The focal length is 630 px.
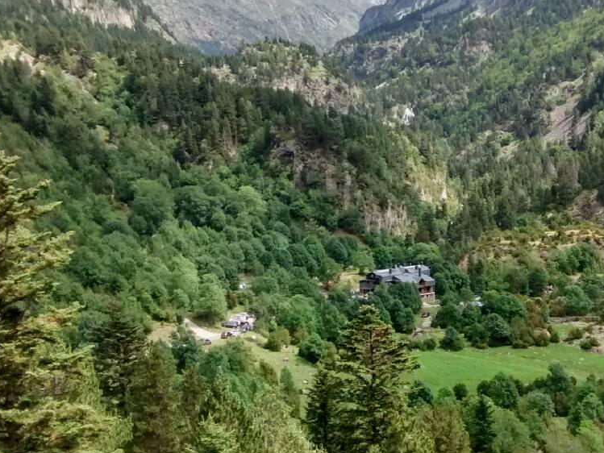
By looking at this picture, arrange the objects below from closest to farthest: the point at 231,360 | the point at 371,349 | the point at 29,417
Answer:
the point at 29,417
the point at 371,349
the point at 231,360

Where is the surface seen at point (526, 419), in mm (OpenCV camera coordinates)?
(24721, 21302, 65995)

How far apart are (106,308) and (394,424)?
3997 cm

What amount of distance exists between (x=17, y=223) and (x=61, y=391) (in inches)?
210

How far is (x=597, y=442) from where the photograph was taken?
62.6m

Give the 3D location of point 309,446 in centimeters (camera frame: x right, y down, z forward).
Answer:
(32, 929, 2583)

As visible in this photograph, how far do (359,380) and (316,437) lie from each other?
7.76 meters

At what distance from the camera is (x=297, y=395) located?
209 ft

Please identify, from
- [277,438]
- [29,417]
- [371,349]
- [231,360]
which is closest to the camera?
[29,417]

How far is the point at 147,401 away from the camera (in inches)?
1373

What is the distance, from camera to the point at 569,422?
6661cm

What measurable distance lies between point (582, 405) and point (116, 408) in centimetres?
5170

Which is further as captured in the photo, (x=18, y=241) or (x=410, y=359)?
(x=410, y=359)

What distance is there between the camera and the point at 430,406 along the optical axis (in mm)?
55622

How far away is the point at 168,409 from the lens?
34.8 metres

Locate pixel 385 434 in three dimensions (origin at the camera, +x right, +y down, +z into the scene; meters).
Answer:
(4.07, 10.18, 29.82)

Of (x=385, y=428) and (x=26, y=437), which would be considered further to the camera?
(x=385, y=428)

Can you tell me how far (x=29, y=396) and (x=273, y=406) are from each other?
52.3 ft

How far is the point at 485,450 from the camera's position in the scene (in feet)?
198

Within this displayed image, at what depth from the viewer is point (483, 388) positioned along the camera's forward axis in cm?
7117

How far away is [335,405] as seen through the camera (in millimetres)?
32874

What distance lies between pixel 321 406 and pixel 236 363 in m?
34.8
